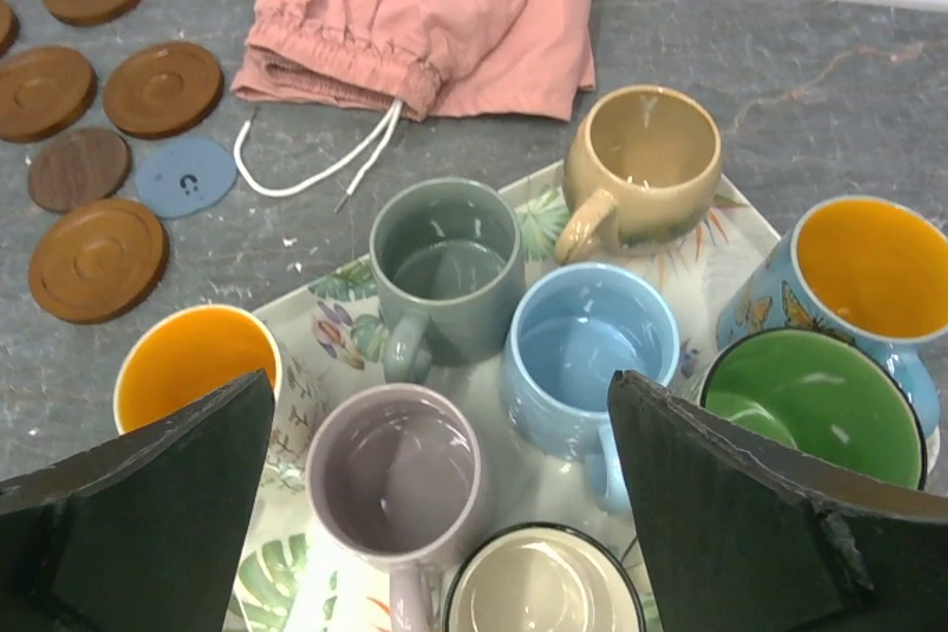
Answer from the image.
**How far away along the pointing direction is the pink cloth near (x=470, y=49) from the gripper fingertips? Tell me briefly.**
39.5 cm in the pointing direction.

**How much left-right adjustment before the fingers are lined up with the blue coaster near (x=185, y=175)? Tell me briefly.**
Close to 21.9 cm to the left.

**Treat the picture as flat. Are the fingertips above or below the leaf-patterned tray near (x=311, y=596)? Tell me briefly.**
In the picture, the fingertips are above the leaf-patterned tray near (x=311, y=596).

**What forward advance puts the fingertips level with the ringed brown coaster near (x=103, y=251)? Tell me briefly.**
25.9 cm.

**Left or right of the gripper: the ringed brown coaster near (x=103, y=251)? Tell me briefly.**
Looks like left.

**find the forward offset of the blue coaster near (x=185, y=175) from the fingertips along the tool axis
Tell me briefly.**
Around 33.1 cm to go.

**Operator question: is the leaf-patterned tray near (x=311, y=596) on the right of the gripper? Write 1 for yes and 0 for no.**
0

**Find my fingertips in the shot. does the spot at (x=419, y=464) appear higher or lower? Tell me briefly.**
In the shot, the spot at (x=419, y=464) appears lower than the fingertips.

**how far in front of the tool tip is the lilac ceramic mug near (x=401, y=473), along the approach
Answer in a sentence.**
It's 8.2 cm.

